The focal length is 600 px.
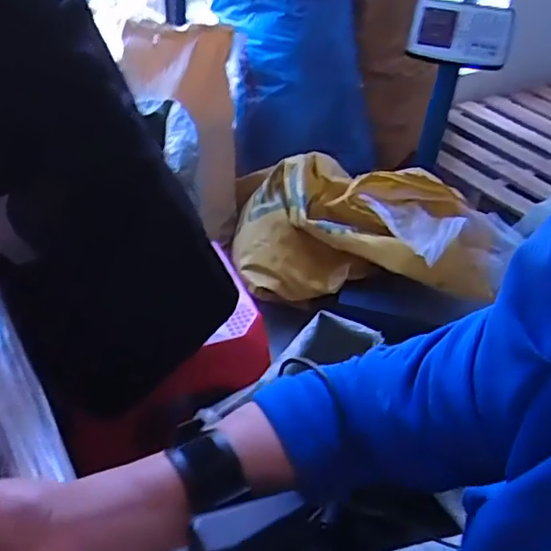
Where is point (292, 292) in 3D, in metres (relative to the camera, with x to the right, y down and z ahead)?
(0.046, 0.046, 1.626)

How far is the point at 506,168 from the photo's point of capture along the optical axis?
7.576 ft

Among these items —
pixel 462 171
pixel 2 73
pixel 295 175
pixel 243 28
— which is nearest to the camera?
pixel 2 73

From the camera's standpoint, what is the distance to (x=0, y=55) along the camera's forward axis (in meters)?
0.521

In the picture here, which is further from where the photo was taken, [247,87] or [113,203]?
[247,87]

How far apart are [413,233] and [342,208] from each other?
18.5cm

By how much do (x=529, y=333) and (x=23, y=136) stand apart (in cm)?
49.8

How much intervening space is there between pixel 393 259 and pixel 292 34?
0.742 metres

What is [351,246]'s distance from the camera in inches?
58.95

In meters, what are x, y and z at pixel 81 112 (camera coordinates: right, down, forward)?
(-0.182, -0.153, 0.566)

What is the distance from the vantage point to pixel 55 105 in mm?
558

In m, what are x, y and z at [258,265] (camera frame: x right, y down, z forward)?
(-0.046, -0.027, 1.614)

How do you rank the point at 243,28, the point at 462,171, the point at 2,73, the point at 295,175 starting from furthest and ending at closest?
the point at 462,171 > the point at 243,28 > the point at 295,175 > the point at 2,73

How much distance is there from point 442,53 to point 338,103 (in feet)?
1.075

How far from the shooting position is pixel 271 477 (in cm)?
35.1

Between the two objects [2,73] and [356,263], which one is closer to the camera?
[2,73]

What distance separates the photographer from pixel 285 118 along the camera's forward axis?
1816mm

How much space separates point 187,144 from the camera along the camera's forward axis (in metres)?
1.127

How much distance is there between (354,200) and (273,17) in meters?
0.611

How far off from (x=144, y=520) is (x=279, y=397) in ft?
0.365

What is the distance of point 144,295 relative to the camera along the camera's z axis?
0.700 metres

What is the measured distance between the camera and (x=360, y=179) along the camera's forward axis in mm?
1552

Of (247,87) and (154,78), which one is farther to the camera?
(247,87)
